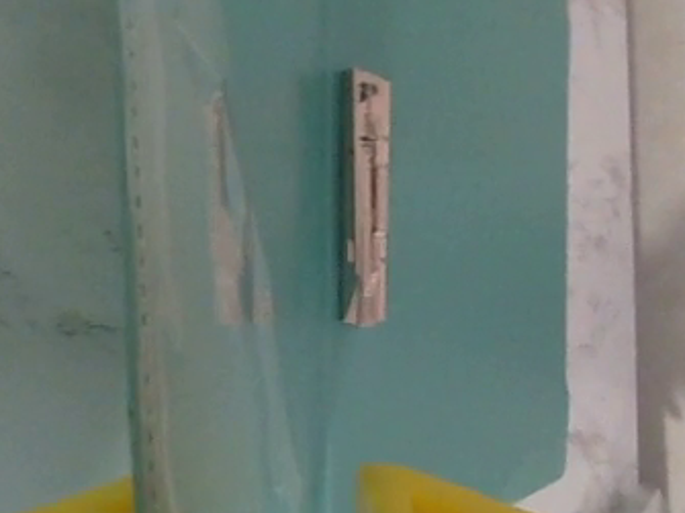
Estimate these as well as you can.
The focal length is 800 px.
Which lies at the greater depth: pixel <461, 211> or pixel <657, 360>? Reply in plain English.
I'd go with pixel <657, 360>.
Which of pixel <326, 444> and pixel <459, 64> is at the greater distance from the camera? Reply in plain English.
That would be pixel <459, 64>.
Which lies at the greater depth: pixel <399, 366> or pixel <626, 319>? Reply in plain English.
Probably pixel <626, 319>.
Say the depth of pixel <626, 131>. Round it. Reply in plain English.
Estimated at 58 cm.
